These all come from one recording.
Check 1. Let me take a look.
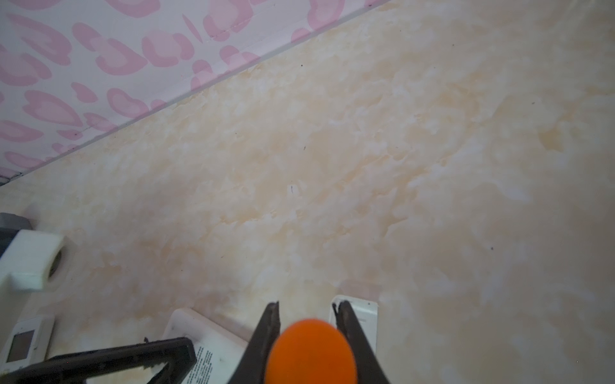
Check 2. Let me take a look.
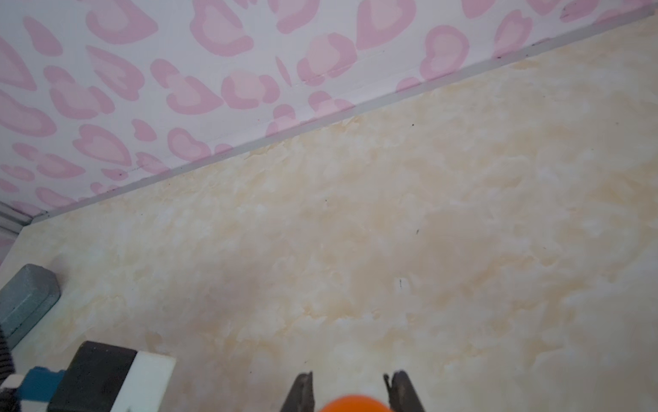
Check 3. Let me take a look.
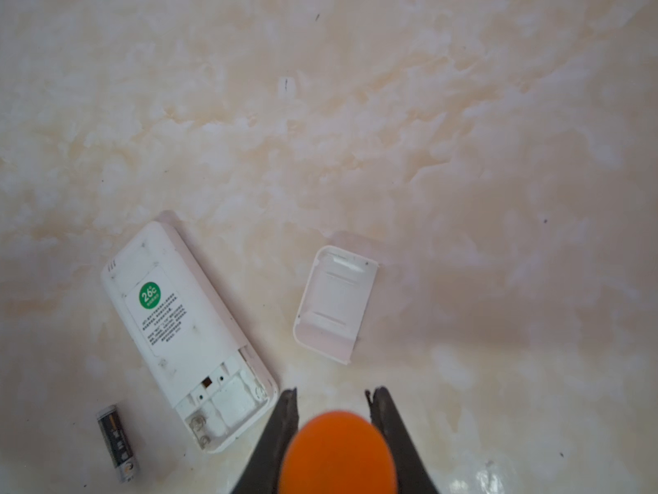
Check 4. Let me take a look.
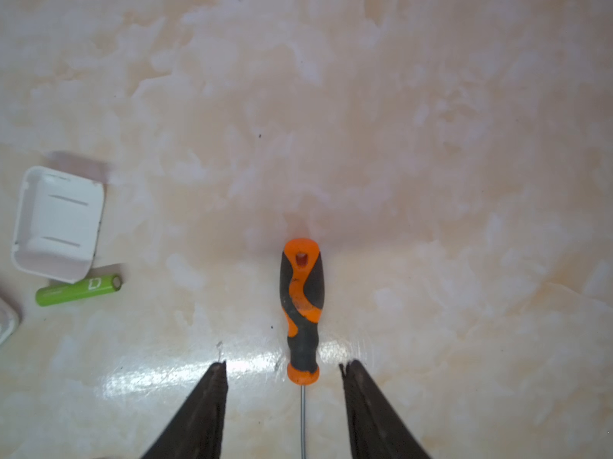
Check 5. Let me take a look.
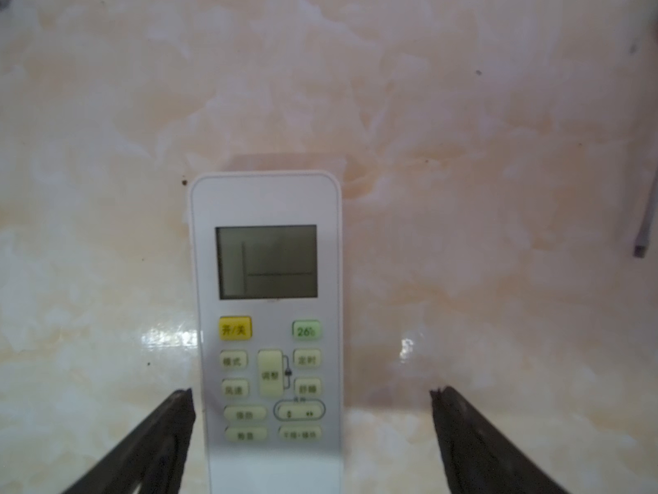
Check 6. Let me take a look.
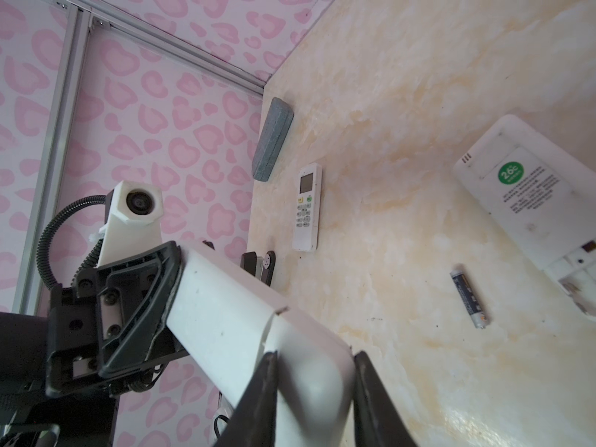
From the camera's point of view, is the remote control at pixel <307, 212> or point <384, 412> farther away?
remote control at pixel <307, 212>
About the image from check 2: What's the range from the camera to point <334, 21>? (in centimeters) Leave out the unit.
32.9
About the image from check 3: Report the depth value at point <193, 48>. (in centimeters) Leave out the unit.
20.1
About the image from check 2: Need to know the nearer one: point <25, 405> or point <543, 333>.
point <25, 405>
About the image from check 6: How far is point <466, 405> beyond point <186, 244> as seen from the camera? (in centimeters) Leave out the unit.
3.2
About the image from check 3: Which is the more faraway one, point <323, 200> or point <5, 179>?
point <5, 179>
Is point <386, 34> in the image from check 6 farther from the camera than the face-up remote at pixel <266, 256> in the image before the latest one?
yes
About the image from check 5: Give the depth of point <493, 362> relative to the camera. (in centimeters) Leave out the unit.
12.4
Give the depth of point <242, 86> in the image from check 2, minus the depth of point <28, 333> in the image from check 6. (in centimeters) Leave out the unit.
19.0
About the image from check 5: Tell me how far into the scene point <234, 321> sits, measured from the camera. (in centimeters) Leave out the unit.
9.9
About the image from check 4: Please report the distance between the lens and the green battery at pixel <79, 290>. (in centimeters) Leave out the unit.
13.3
